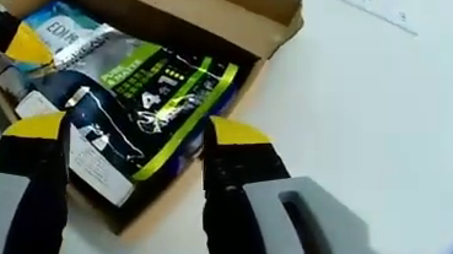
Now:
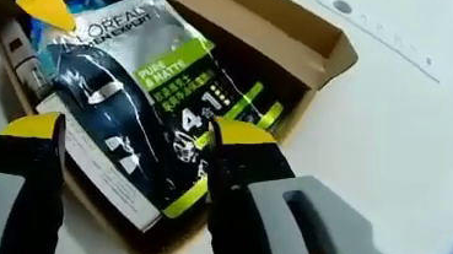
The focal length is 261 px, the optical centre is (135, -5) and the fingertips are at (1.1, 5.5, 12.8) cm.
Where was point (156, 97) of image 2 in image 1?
[118, 91]
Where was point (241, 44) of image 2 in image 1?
[195, 29]
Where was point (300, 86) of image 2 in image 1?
[251, 57]
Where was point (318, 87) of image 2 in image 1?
[268, 56]
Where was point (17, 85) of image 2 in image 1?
out of view
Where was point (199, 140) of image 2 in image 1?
[160, 113]
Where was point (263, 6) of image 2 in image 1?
out of view
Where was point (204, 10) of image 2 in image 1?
[161, 2]
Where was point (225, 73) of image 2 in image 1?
[178, 57]
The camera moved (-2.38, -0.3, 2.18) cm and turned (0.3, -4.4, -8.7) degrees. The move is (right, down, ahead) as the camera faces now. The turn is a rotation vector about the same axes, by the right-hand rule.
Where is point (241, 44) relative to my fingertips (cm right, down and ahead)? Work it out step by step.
Match in image 1: (195, 29)
Lens distortion: too large to triangulate
Estimated depth ≈ 18.6 cm
Right of the camera ≈ 8.1 cm
Down from the camera ≈ 3.8 cm
From the fingertips = (right, down, depth) - fingertips = (8.1, 3.8, 18.6) - (1.1, 5.5, 12.8) = (7.0, -1.7, 5.8) cm
Between the fingers? no
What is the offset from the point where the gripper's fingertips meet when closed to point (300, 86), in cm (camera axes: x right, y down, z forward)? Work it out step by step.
Match in image 1: (251, 57)
Lens distortion: too large to triangulate
Estimated depth ≈ 14.7 cm
Right of the camera ≈ 11.5 cm
Down from the camera ≈ 6.3 cm
From the fingertips = (right, down, depth) - fingertips = (11.5, 6.3, 14.7) - (1.1, 5.5, 12.8) = (10.4, 0.8, 1.9) cm
Between the fingers? no
